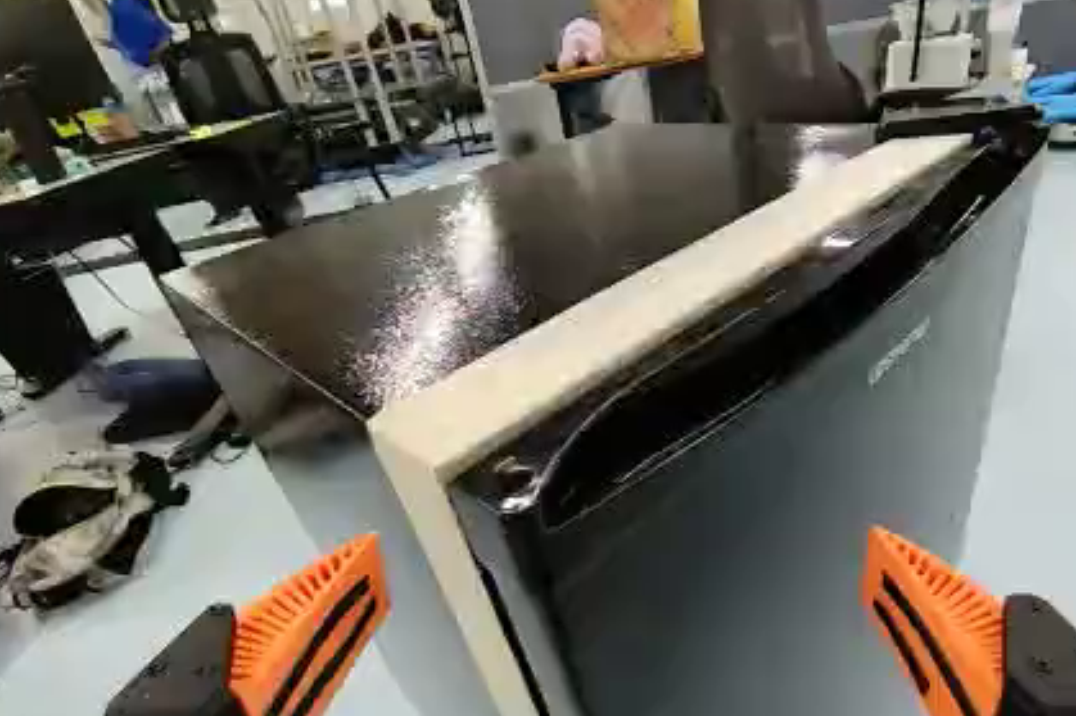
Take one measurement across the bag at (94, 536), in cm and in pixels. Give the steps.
True size ≈ 28.5 cm
Edges: (38, 486), (132, 570)
Size in pixels = √((132 - 38)² + (570 - 486)²) = 126 px
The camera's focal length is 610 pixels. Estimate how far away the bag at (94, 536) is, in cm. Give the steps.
Depth = focal length × true size / size in pixels = 610 × 28.5 / 126 = 138.0 cm
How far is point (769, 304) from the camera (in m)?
0.254
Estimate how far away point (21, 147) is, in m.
1.357
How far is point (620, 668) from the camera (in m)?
0.231
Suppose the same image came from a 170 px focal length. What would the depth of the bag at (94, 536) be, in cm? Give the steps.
Depth = focal length × true size / size in pixels = 170 × 28.5 / 126 = 38.5 cm
